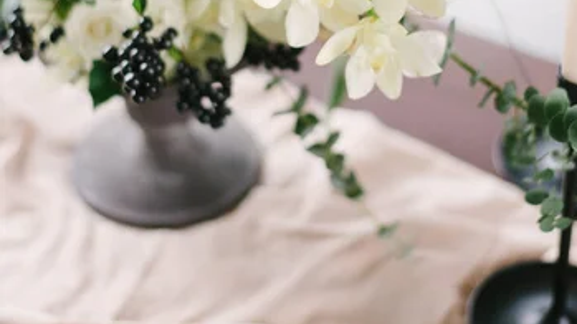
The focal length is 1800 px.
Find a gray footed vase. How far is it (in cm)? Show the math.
Pixel: (162, 164)
Endpoints: (75, 161), (258, 169)
Size in pixels = sqrt((258 - 75)^2 + (169 - 161)^2) = 183 px
Physical size ≈ 10.7 cm
Distance from the camera = focal length * physical size / size in pixels = 1800 * 10.7 / 183 = 105.2 cm
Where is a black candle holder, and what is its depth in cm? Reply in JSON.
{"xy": [553, 304], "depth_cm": 94.5}
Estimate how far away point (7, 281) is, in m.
0.998
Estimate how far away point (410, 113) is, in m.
1.116
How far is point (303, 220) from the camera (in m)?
1.031
